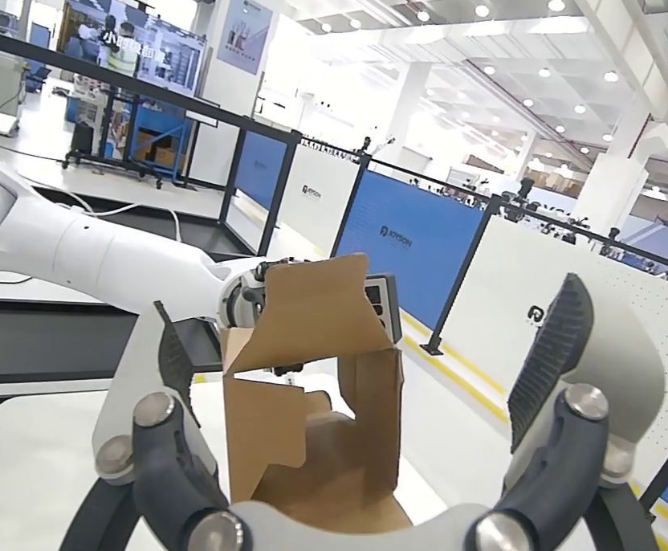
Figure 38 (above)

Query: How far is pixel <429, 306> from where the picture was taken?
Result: 2.61m.
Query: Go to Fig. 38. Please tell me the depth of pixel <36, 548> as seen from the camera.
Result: 0.43m.
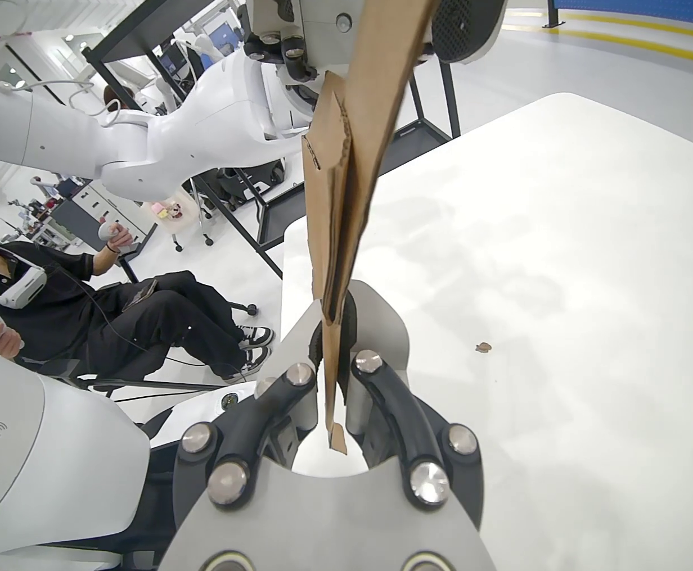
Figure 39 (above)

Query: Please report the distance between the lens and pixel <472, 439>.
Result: 0.07m.
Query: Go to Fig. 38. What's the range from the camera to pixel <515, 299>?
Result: 2.05m.
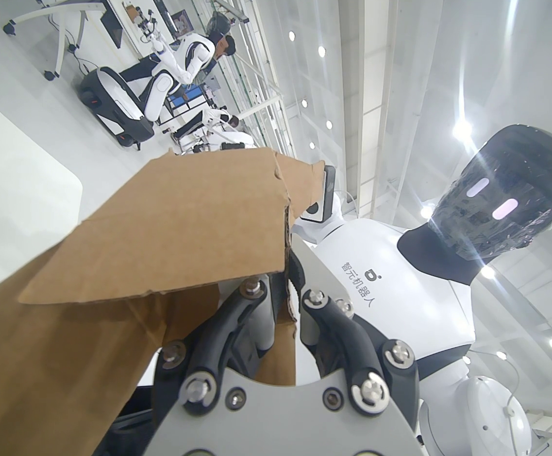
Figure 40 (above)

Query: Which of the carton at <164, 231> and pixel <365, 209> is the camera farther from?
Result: Pixel <365, 209>.
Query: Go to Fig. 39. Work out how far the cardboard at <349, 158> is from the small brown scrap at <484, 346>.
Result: 0.27m.
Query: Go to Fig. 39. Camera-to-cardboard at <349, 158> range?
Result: 0.07m.
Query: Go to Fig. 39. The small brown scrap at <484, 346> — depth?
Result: 0.27m.
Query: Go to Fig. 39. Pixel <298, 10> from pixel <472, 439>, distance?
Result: 0.19m.
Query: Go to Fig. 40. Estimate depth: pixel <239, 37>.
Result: 5.90m.
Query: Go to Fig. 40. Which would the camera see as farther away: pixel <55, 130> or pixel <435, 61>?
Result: Pixel <435, 61>.
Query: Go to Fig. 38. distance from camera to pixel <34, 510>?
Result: 0.46m.
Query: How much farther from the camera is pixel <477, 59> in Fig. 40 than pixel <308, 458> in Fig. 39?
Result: 2.76m.
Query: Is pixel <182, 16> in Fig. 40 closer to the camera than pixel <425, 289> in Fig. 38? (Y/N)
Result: N.
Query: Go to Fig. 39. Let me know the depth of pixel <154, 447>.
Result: 0.63m.
